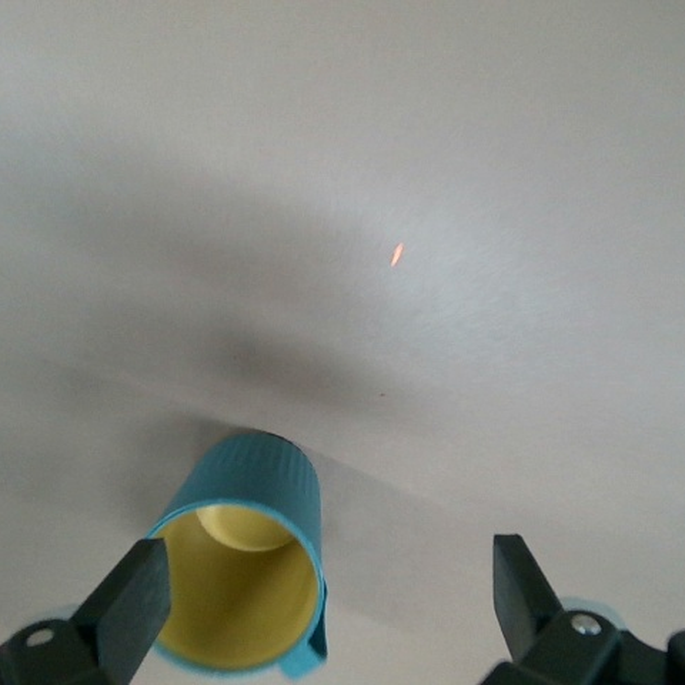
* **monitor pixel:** no monitor in this image
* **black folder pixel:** not in this picture
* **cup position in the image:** (257, 478)
